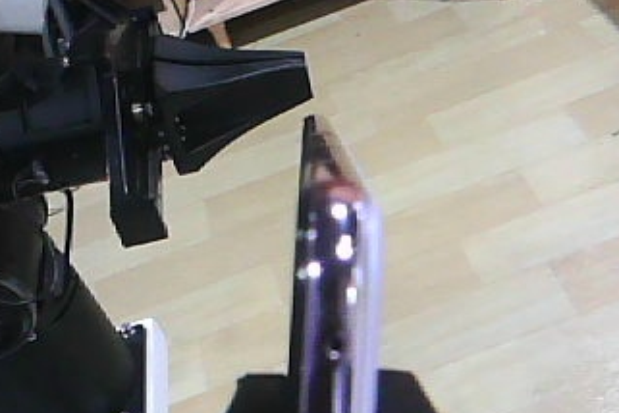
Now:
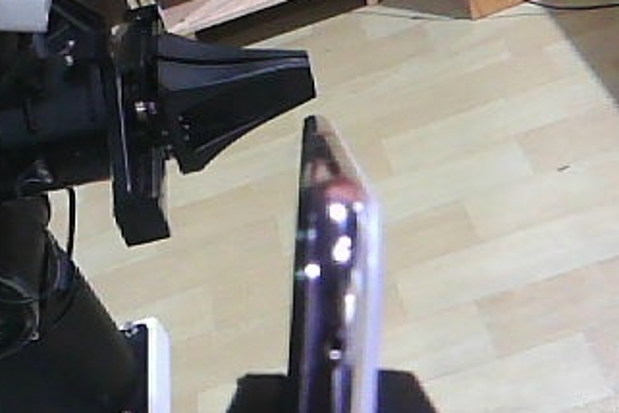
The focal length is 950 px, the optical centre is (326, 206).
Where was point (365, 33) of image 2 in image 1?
[395, 17]
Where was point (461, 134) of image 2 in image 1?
[508, 106]
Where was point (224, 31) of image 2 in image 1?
[255, 20]
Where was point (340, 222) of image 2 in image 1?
moved
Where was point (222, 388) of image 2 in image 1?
hidden
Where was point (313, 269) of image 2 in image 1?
moved
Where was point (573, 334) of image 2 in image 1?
out of view
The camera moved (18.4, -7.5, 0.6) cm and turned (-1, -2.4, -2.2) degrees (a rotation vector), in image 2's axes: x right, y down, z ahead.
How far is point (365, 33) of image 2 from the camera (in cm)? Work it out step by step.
Match in image 1: (395, 17)
Lens distortion: small
Without the rotation = (395, 17) rotated by (1, 2.4, 2.2) degrees = (443, 2)
Shift in x = 443 - 365 = 78 px
Pixels from centre = 443 - 326 = 117 px
Depth = (focal length × move right - pixels from centre × move ahead) / shift = (950 × 18.4 - 117 × 0.6) / 78 = (17480 - 70.2) / 78 = 17409.8 / 78 = 223.2 cm
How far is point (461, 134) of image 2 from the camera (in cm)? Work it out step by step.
Match in image 1: (508, 106)
Lens distortion: small
Without the rotation = (508, 106) rotated by (1, 2.4, 2.2) degrees = (554, 96)
Shift in x = 554 - 461 = 93 px
Pixels from centre = 554 - 326 = 228 px
Depth = (focal length × move right - pixels from centre × move ahead) / shift = (950 × 18.4 - 228 × 0.6) / 93 = (17480 - 136.8) / 93 = 17343.2 / 93 = 186.5 cm
